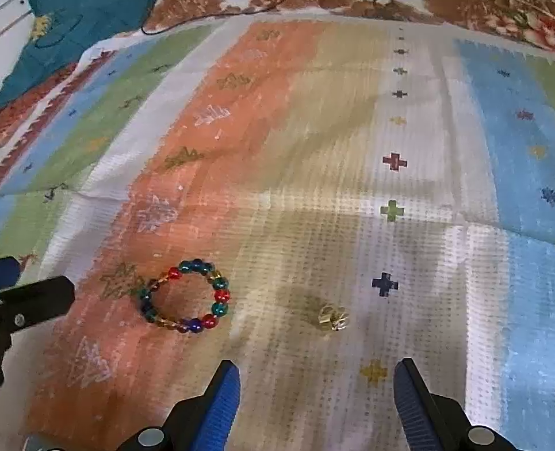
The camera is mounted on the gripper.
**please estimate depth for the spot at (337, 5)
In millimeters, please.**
549

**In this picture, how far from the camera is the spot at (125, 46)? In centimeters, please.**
61

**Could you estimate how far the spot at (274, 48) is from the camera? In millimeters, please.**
448

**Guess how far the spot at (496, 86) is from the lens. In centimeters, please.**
35

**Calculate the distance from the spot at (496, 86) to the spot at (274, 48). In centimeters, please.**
29

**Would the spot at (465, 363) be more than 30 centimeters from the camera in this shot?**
Nope

